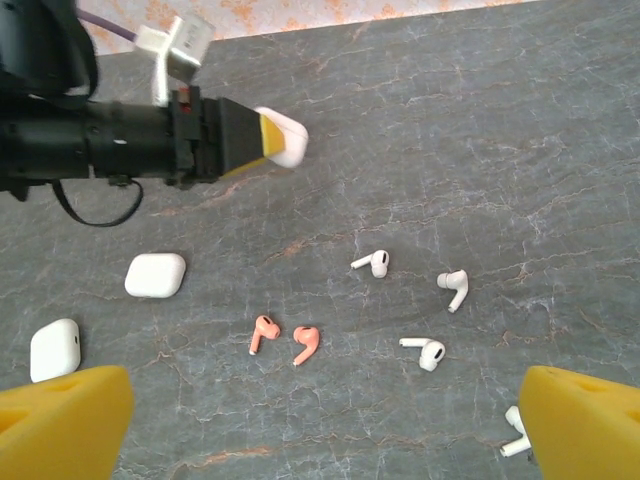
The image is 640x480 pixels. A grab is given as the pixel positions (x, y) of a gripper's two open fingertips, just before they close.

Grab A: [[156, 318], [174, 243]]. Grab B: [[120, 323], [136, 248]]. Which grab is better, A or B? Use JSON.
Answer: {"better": "A", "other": "slips"}

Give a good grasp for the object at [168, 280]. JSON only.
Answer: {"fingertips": [[150, 309], [168, 251]]}

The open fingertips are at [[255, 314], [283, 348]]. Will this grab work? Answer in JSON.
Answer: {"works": true}

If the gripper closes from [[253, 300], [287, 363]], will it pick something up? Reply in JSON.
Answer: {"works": true}

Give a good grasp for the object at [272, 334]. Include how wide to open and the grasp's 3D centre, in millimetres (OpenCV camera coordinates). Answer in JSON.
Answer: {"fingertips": [[248, 306], [287, 361]], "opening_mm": 64, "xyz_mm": [-48, 81, 330]}

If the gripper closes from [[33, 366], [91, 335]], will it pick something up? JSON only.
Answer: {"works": true}

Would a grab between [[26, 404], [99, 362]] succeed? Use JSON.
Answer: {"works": false, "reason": "slips"}

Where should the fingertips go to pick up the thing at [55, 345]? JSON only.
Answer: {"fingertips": [[23, 374], [101, 329]]}

